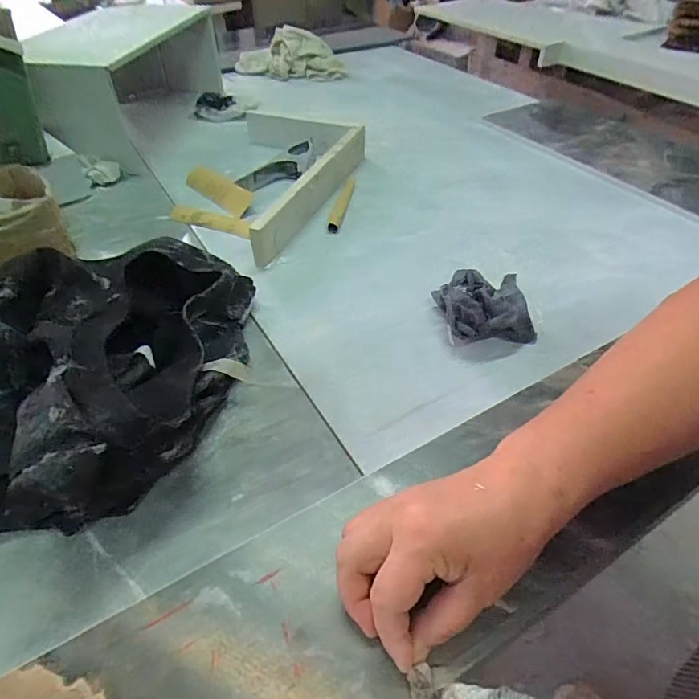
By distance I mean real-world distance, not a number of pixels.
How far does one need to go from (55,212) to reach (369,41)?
0.98 meters

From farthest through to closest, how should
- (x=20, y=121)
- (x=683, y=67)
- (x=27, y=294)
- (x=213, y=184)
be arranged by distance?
(x=683, y=67)
(x=213, y=184)
(x=20, y=121)
(x=27, y=294)

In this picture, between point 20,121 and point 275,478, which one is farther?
point 20,121

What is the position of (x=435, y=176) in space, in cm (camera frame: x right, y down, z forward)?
(12.8, -25.8, 71.4)

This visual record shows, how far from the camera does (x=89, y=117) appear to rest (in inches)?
25.29

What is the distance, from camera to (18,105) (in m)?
0.53

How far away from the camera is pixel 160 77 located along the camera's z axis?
0.88 meters

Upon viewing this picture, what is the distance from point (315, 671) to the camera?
0.905ft

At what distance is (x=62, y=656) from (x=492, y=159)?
0.78 meters

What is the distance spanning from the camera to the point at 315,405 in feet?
1.39

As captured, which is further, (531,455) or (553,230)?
(553,230)

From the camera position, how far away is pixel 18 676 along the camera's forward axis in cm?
27.3

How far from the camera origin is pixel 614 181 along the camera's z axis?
2.292 ft

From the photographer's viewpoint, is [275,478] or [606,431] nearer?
[606,431]

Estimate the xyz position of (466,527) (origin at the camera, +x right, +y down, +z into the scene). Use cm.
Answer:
(6.3, 9.6, 25.9)

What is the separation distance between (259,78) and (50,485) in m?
0.92

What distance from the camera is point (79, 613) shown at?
30.5cm

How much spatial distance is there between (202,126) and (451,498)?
31.47 inches

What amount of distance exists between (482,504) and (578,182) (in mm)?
595

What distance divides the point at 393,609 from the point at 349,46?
1.23 meters

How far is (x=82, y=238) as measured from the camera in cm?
59.3

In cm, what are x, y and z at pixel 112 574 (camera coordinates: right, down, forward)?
(-15.9, 15.1, 32.3)

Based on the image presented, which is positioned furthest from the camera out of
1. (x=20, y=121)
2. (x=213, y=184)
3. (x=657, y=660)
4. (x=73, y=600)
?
(x=657, y=660)
